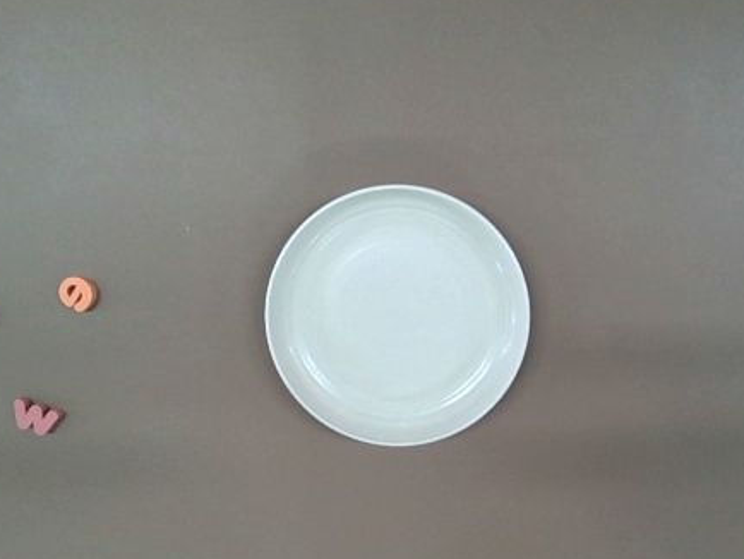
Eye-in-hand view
Operator: From this photo, how wide is the plate @ column 396, row 300 (cm)? No need to be exact. Leave out the unit.
Robot: 20
Operator: Along the viewing direction, how far away is the plate @ column 396, row 300 (cm)? No need to be exact. Leave out the unit.
Robot: 51
